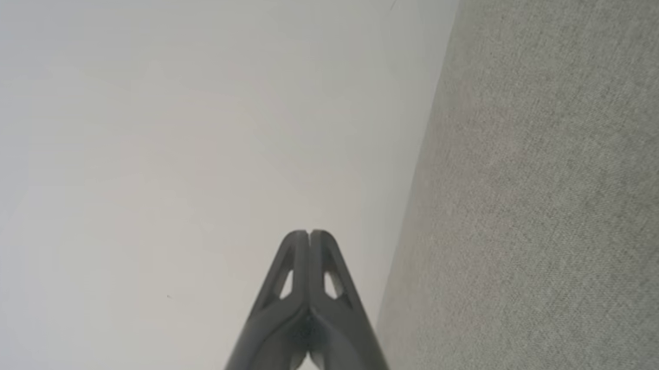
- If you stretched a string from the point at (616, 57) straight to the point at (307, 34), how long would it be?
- around 13.6 in
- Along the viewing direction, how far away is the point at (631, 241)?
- around 6.5 in
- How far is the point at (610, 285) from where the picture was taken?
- around 6.9 in
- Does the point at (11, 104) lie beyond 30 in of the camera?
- no
